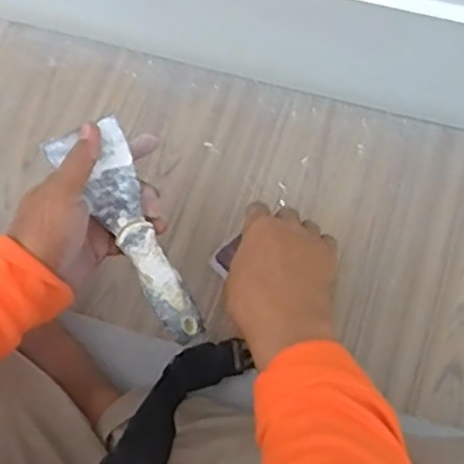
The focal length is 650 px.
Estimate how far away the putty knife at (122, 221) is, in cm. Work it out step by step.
Edge pixels: (75, 130), (183, 345)
Actual span across the line of sight ≈ 18.9 cm
Span in pixels = √((183 − 75)² + (345 − 130)²) = 241 px
Depth = focal length × actual span ÷ span in pixels = 650 × 18.9 ÷ 241 = 51.0 cm
